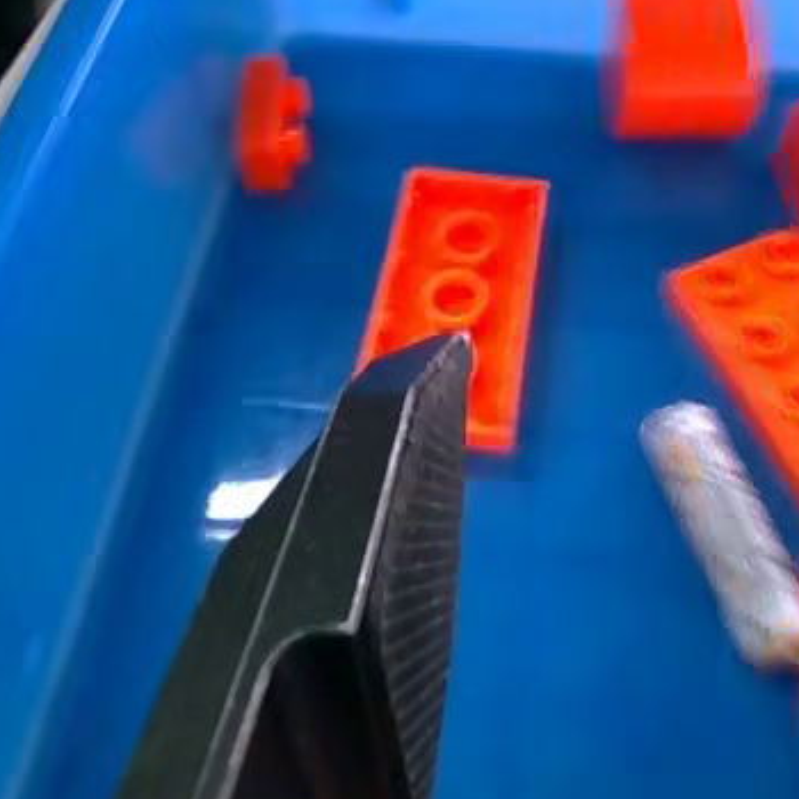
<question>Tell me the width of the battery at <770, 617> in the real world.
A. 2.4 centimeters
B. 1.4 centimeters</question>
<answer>B.</answer>
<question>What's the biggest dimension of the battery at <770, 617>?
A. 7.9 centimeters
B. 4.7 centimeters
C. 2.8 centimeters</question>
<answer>B.</answer>
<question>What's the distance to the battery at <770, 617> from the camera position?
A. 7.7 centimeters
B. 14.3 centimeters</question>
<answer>B.</answer>
